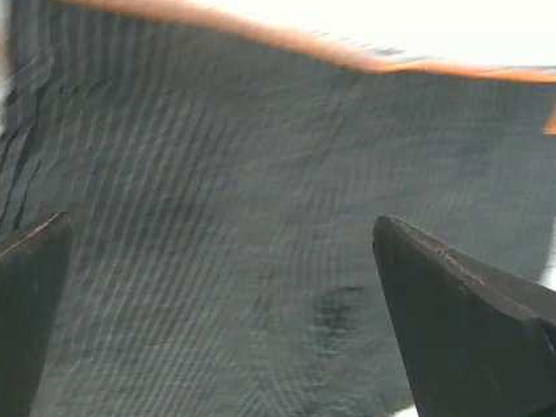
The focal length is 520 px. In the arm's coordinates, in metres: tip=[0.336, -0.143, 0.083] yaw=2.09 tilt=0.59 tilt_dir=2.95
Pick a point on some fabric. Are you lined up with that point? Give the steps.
Fabric: at (225, 165)
Going straight down, the gripper lands at: (163, 149)
Gap right in the picture ≈ 0.026 m
Gap up in the picture ≈ -0.011 m
Picture right, in the arm's axes = (cos(yaw), sin(yaw)) = (cos(2.09), sin(2.09)) = (-0.496, 0.868)
Picture up, in the arm's axes = (-sin(yaw), cos(yaw)) = (-0.868, -0.496)
Move = gap right × picture right + gap up × picture up = 0.026 × (-0.496, 0.868) + (-0.011) × (-0.868, -0.496) = (-0.003, 0.028) m
Target = tip + move = (0.336, -0.143) + (-0.003, 0.028) = (0.333, -0.115) m
Length of the move = √((-0.003)² + 0.028²) = 0.028 m
Lined up (within 0.02 m)? 0.028 ≥ 0.02, so no
